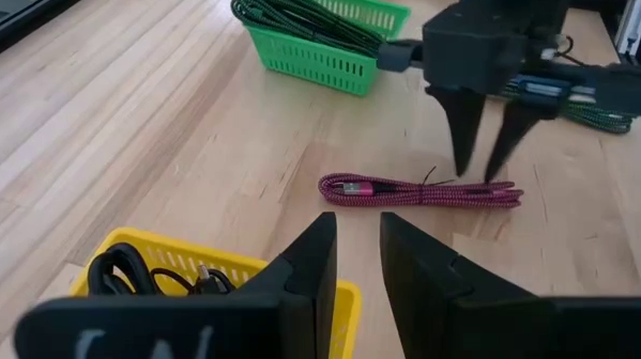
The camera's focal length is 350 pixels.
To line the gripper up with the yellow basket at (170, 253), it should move 10.5 centimetres left and 6.1 centimetres down.
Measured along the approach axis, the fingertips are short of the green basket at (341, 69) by 26.8 centimetres.
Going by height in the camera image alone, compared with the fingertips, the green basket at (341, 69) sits higher.
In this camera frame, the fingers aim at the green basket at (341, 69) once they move up.
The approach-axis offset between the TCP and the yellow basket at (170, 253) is 7.9 centimetres.
